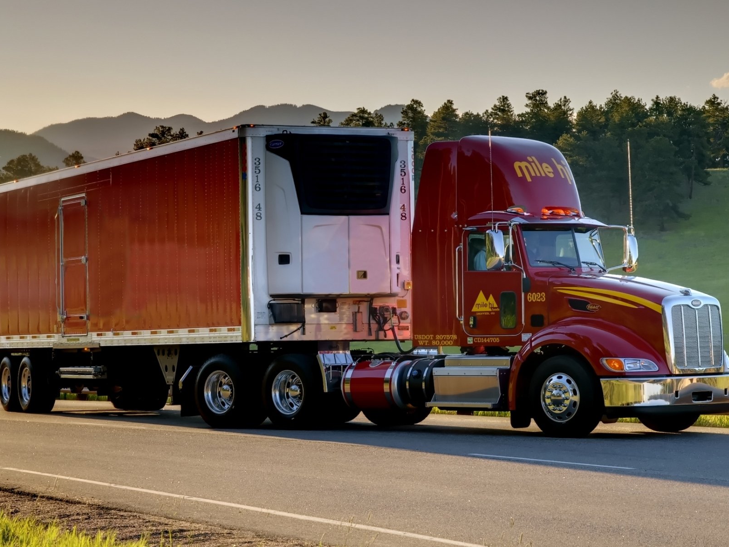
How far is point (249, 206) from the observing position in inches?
705

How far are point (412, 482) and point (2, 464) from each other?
5.27 metres

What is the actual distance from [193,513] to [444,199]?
8549 mm

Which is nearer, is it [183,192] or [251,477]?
[251,477]

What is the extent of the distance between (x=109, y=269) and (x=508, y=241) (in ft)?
26.4

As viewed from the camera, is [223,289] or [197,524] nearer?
[197,524]

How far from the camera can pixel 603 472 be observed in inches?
459

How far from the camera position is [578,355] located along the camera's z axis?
1534 centimetres

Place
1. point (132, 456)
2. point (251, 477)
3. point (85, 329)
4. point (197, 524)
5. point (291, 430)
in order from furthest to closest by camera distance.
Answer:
point (85, 329) > point (291, 430) > point (132, 456) > point (251, 477) > point (197, 524)

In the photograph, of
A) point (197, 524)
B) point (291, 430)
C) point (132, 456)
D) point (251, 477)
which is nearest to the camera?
point (197, 524)

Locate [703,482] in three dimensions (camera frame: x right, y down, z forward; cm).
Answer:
(303, 187, 1083)

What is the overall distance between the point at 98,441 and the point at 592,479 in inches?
307

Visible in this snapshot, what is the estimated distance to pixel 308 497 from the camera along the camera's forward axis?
10534 millimetres

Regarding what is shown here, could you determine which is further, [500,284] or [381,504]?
[500,284]

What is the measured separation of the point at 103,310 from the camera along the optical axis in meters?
21.3

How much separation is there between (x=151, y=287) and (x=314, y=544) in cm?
1226

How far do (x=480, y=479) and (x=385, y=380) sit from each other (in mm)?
5933

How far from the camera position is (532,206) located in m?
16.7

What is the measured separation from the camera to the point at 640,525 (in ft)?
28.5

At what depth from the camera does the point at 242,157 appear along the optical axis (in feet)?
58.9

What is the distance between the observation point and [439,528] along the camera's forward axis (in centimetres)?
883

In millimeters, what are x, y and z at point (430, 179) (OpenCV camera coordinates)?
(962, -1369, 17655)

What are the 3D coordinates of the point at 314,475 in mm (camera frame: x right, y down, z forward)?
(-501, 2023, 12104)
